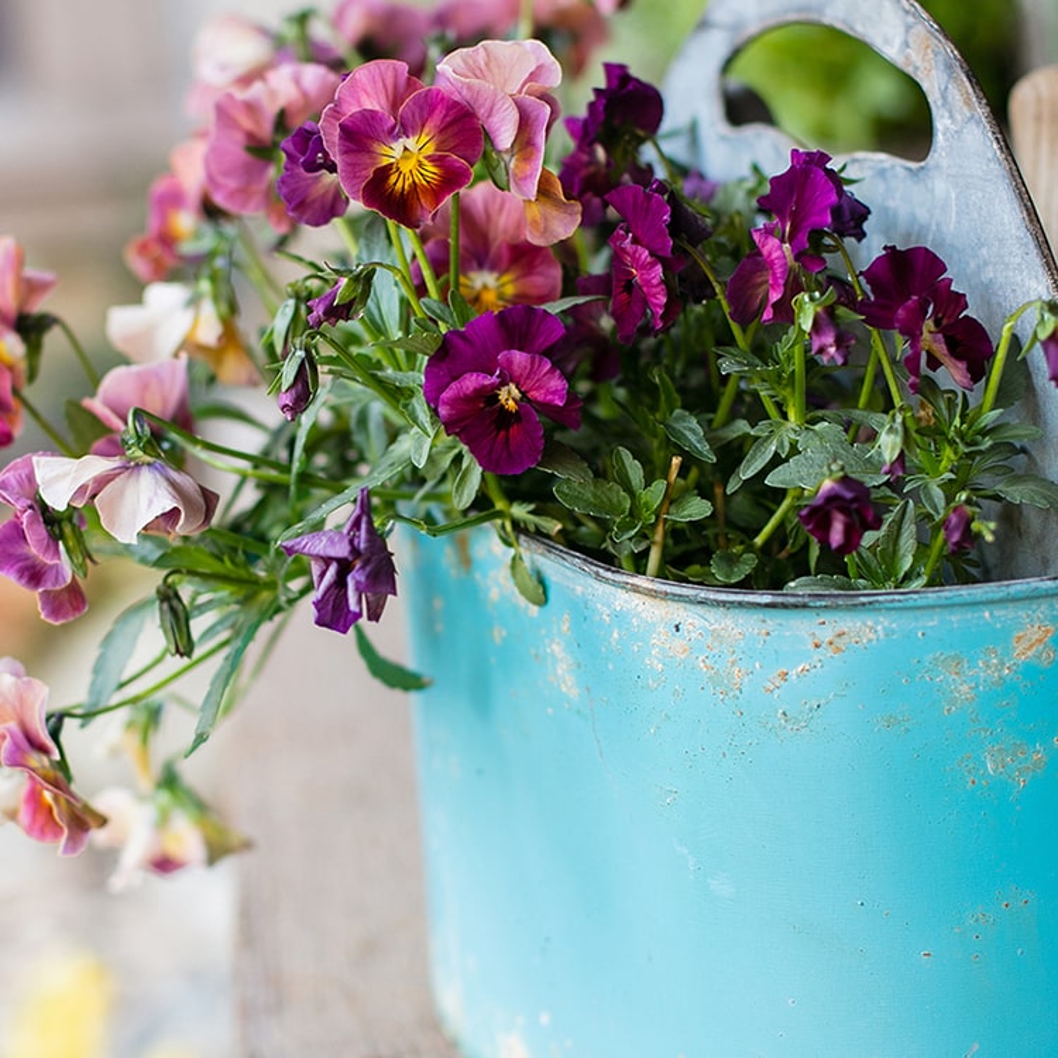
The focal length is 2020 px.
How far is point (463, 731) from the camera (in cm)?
62.4
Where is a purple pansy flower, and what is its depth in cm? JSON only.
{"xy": [792, 237], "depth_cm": 52.0}
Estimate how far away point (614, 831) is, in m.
0.557
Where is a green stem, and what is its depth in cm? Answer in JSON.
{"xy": [150, 689], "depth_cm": 60.8}
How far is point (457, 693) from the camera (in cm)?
62.1
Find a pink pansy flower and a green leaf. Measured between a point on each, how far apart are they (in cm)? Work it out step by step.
Pink pansy flower: at (127, 494), depth ≈ 53.7 cm
Green leaf: at (230, 669), depth ≈ 56.7 cm
Offset in the image plane ≈ 5.4 cm
Depth offset = 56.7 − 53.7 = 3.0 cm
Straight-line distance = √(offset in the image plane² + depth offset²) = √(5.4² + 3.0²) = 6.2 cm
